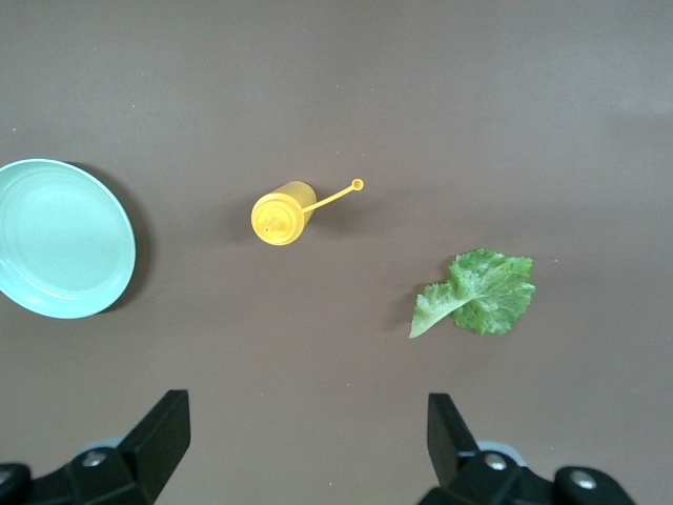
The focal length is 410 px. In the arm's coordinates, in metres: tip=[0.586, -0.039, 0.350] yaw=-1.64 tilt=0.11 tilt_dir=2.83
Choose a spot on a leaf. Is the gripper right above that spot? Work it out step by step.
Leaf: at (487, 294)
Going straight down, the gripper lands at: (335, 238)
Offset right in the image ≈ 0.187 m
Offset up in the image ≈ -0.068 m
Image right, in the arm's axes = (cos(yaw), sin(yaw)) = (cos(-1.64), sin(-1.64)) = (-0.069, -0.998)
Image up, in the arm's axes = (-sin(yaw), cos(yaw)) = (0.998, -0.069)
Move = offset right × image right + offset up × image up = 0.187 × (-0.069, -0.998) + (-0.068) × (0.998, -0.069) = (-0.081, -0.182) m
Target = tip + move = (0.586, -0.039) + (-0.081, -0.182) = (0.505, -0.221) m
Distance to move = √((-0.081)² + (-0.182)²) = 0.199 m
Lined up (within 0.02 m)? 0.199 ≥ 0.02, so no
